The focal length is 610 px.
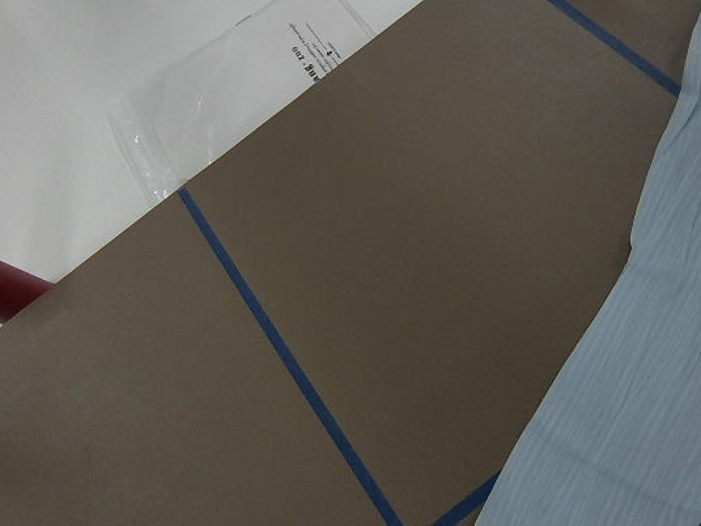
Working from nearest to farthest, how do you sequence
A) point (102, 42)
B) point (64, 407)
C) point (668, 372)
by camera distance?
point (668, 372) → point (64, 407) → point (102, 42)

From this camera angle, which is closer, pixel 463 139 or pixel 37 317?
pixel 463 139

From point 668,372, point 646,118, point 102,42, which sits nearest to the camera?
point 668,372

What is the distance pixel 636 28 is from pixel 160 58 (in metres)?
0.61

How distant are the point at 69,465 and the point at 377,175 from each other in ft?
1.23

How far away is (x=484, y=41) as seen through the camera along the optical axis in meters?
0.58

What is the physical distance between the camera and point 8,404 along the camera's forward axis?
0.59 m

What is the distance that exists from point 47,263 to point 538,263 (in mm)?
606

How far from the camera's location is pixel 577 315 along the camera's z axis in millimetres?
464

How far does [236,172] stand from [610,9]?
0.39 meters

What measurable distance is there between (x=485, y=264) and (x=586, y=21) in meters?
0.26

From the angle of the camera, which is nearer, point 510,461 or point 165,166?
point 510,461

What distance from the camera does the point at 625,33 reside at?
53.9 cm

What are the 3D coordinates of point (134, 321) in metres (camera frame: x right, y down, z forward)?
(-0.203, 0.055, 0.581)

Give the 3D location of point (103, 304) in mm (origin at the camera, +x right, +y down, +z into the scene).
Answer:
(-238, 40, 599)

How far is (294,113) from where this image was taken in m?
0.61

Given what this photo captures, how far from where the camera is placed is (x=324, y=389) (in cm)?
50.3

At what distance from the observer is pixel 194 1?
0.87m

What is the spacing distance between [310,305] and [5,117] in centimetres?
64.3

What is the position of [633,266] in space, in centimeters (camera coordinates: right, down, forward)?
(21.9, 0.3, 46.1)

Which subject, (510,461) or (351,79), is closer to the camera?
(510,461)

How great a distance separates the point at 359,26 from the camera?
0.77 m

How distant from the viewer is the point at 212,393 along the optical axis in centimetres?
53.1
